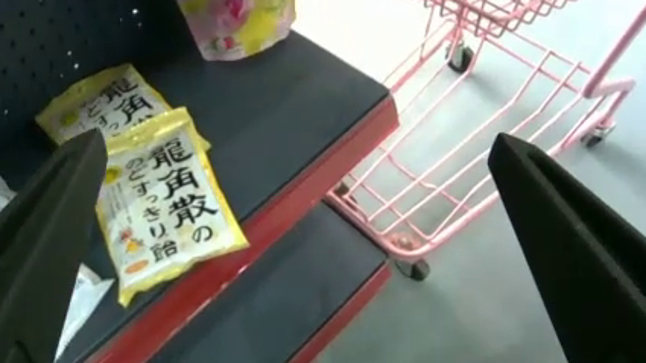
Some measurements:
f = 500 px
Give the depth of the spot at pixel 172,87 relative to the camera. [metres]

approx. 0.590 m

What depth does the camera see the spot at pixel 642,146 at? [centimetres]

approx. 122.8 cm

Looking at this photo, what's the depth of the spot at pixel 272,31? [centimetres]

approx. 61.3 cm

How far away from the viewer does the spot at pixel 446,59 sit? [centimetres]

approx. 129.4 cm

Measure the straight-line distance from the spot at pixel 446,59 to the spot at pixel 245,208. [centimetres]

approx. 93.9 cm

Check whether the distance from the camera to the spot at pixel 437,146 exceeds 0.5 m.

yes

